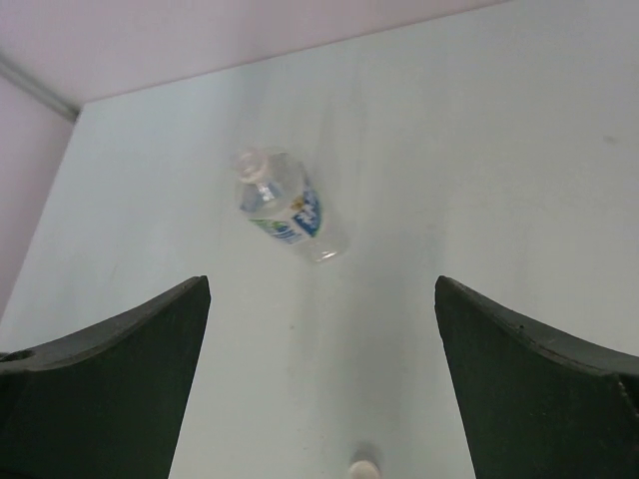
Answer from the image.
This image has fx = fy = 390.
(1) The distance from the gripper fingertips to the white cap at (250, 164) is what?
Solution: My estimate: 219 millimeters.
